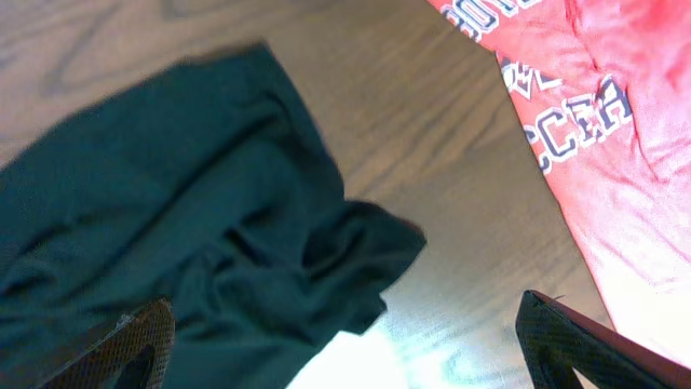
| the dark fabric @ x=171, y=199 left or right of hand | Left |
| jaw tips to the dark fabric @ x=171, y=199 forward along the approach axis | 23.5 cm |
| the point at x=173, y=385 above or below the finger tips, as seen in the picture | Below |
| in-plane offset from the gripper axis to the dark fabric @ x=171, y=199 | Left: 16.9 cm, then down: 7.6 cm |
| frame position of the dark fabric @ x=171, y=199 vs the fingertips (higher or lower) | Higher |
